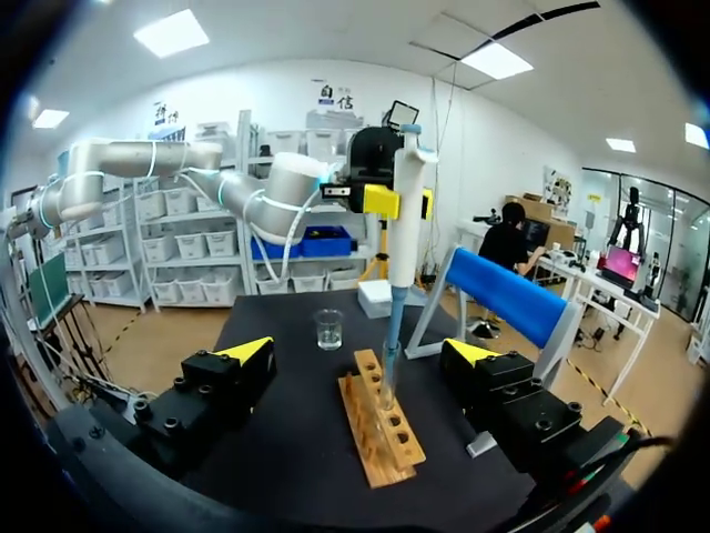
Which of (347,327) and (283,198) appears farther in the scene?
(347,327)

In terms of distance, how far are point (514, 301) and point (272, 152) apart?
1961 millimetres

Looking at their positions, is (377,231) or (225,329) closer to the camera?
(225,329)

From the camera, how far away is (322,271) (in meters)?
2.311

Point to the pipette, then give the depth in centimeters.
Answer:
[405, 200], 18.1 centimeters

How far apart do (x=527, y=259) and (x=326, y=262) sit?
1842mm

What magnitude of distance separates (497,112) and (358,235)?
9.040 feet

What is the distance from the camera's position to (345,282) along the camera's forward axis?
224.9cm

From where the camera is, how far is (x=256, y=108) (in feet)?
6.187

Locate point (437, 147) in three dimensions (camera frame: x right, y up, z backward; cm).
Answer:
(92.4, 134.0, -244.9)

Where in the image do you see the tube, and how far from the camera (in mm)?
[388, 383], 266 mm

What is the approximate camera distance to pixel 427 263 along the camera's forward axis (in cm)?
283.7

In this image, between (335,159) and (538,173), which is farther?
(538,173)

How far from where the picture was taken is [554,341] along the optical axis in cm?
19.6

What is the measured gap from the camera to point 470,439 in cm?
28.0

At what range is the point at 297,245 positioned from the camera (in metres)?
1.886

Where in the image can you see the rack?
(382,429)

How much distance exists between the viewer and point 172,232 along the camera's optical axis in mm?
1954

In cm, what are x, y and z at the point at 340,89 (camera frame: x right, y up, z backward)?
(-21.2, 182.1, -201.6)

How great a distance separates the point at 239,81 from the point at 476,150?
300.0 centimetres
